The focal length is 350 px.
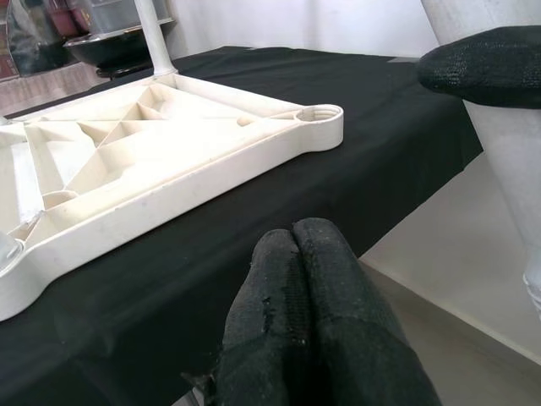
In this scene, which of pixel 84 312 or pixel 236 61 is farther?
pixel 236 61

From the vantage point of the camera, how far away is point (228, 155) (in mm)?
331

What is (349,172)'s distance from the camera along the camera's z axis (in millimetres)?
341

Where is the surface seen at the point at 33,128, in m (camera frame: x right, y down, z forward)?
(-0.391, -0.118, 0.562)

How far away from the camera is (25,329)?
243 mm

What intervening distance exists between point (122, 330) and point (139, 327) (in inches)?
0.45

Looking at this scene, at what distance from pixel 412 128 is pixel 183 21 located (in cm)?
106.3

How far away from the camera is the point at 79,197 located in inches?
12.28

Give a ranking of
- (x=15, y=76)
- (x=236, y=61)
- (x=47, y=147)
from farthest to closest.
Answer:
(x=15, y=76) > (x=236, y=61) > (x=47, y=147)

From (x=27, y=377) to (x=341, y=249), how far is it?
0.791 ft

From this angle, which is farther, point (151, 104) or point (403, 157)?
point (151, 104)

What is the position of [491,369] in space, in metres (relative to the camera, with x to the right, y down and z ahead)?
(0.521, 0.401, 0.817)

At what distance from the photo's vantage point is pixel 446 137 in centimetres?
42.2

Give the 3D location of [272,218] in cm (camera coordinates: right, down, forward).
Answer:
(0.0, 1.5, 30.1)

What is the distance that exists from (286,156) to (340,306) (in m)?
0.306

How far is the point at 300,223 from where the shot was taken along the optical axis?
0.089 m

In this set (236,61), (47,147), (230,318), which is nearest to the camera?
(230,318)

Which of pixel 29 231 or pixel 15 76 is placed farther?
pixel 15 76

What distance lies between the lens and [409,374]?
0.058 m

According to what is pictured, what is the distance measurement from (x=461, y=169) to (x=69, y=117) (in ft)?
2.040

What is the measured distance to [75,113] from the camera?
23.18 inches

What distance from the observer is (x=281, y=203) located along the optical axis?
1.026 ft

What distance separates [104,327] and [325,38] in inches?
29.42
